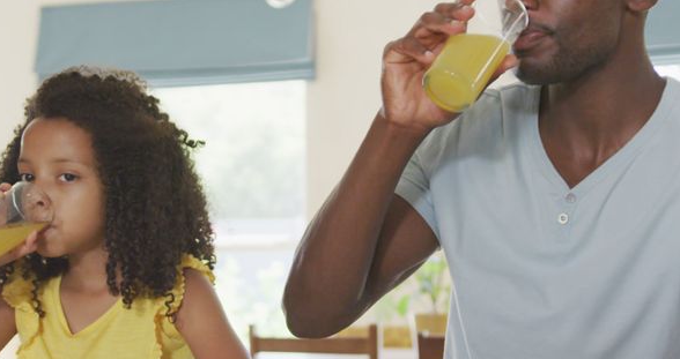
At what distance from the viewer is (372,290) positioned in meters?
1.47

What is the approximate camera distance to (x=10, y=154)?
1792mm

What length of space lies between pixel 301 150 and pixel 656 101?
396 centimetres

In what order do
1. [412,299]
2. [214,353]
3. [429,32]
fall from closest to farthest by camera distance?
[429,32] < [214,353] < [412,299]

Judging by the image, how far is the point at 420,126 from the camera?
131cm

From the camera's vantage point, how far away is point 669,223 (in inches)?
51.4

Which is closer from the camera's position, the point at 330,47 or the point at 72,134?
the point at 72,134

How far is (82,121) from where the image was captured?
163 centimetres

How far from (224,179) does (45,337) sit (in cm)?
387

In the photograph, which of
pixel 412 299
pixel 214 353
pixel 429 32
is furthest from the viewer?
pixel 412 299

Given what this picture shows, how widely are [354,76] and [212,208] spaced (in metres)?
3.23

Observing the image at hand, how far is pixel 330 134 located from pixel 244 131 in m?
0.51

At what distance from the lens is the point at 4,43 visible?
5.58 meters

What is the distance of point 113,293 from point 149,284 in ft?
0.24

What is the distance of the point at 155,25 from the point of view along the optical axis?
17.4 ft

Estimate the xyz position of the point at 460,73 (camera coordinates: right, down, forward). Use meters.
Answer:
(0.13, -0.11, 1.23)

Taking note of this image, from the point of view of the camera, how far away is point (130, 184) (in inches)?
64.2

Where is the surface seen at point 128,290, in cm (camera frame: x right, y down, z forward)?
(-28, 15, 157)

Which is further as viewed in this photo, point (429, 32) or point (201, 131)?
point (201, 131)

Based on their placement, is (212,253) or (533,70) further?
(212,253)

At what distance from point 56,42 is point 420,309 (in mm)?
2112

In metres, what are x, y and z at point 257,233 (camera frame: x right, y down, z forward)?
(-0.38, 0.25, 5.41)

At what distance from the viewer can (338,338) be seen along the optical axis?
130 inches
